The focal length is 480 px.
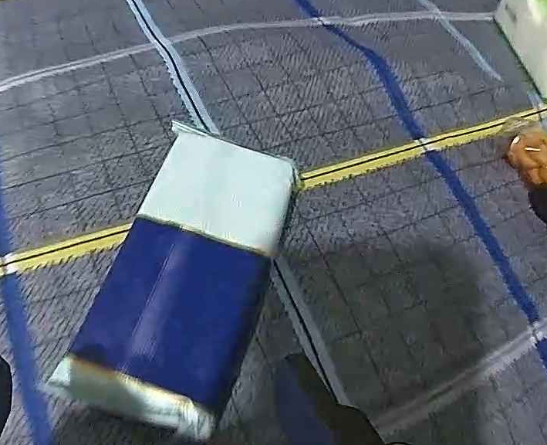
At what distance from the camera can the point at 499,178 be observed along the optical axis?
0.236 metres

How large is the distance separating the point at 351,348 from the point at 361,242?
0.047 m

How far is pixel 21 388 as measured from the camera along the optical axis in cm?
14.4

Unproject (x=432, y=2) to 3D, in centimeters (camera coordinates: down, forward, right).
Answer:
(-16.5, 32.7, 13.2)

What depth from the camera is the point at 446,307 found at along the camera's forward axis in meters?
0.192

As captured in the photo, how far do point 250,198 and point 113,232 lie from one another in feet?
0.190

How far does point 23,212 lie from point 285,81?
0.147 metres

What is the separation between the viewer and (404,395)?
0.169 meters

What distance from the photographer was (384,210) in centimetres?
21.2

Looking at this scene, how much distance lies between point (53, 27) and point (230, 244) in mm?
191

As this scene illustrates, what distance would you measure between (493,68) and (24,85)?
0.298 meters

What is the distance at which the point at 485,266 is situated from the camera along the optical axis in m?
0.206

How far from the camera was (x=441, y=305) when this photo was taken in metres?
0.192

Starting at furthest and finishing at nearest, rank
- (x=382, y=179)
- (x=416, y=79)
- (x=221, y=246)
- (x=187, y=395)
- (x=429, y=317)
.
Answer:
(x=416, y=79)
(x=382, y=179)
(x=429, y=317)
(x=221, y=246)
(x=187, y=395)

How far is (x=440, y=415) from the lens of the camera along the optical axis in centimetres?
16.8

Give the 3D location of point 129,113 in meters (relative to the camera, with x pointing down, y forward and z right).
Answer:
(-0.054, 0.219, -0.068)

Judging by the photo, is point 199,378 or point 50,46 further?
point 50,46

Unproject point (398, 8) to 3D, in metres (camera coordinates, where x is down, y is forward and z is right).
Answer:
(-0.150, 0.311, 0.098)

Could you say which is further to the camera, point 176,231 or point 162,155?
point 162,155

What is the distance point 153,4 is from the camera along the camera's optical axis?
0.891 feet

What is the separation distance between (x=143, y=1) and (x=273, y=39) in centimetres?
8.9

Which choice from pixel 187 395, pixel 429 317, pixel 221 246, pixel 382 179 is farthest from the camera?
pixel 382 179

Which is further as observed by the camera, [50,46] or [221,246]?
[50,46]
